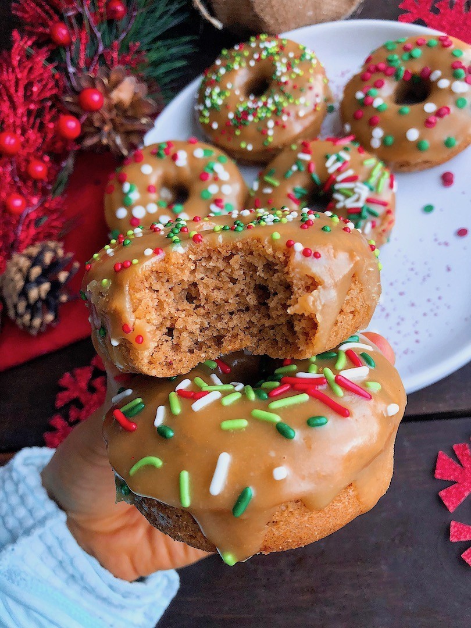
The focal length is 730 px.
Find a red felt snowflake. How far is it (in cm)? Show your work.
Location: (77, 399)
Opposite edges: (48, 446), (100, 360)
Size in pixels = √((100 - 48)² + (446 - 360)²) = 100 px
Physical size ≈ 4.8 cm
Depth = focal length · physical size / size in pixels = 730 · 4.8 / 100 = 35.0 cm
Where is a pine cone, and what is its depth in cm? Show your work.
Location: (116, 111)
Opposite edges: (113, 152), (117, 67)
Size in pixels = √((117 - 113)² + (152 - 67)²) = 85 px
Physical size ≈ 4.2 cm
Depth = focal length · physical size / size in pixels = 730 · 4.2 / 85 = 36.1 cm
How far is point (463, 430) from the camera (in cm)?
33.3
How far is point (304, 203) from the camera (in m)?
0.36
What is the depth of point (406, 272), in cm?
35.2
